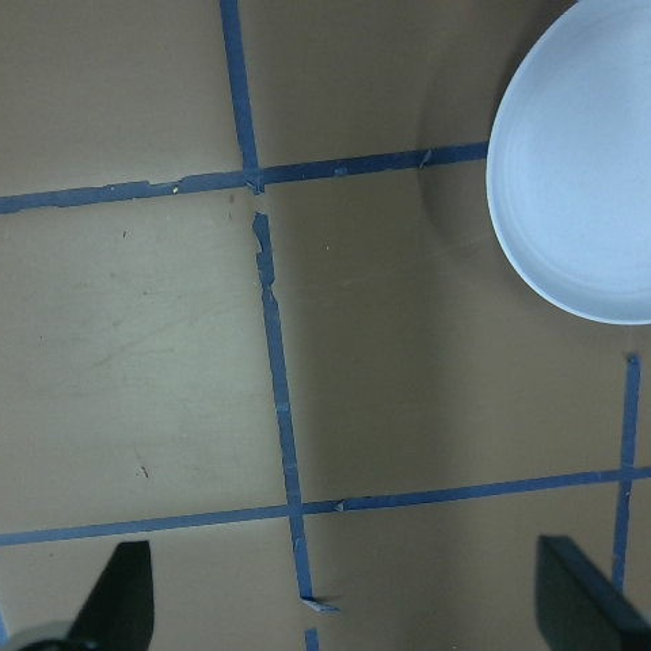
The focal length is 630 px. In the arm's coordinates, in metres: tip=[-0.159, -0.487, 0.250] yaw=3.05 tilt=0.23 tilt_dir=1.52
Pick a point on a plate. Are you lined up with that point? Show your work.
Plate: at (605, 163)
Spot straight below the gripper: (303, 285)
Offset right in the picture: about 0.185 m
Offset up in the picture: about 0.075 m
Picture right, in the arm's axes = (cos(yaw), sin(yaw)) = (cos(3.05), sin(3.05)) = (-0.996, 0.091)
Picture up, in the arm's axes = (-sin(yaw), cos(yaw)) = (-0.091, -0.996)
Move = offset right * picture right + offset up * picture up = 0.185 * (-0.996, 0.091) + 0.075 * (-0.091, -0.996) = (-0.191, -0.058) m
Goal = tip + move = (-0.159, -0.487) + (-0.191, -0.058) = (-0.350, -0.545) m
Distance to move = sqrt((-0.191)^2 + (-0.058)^2) = 0.200 m
Lined up (within 0.02 m)? 0.200 >= 0.02, so no
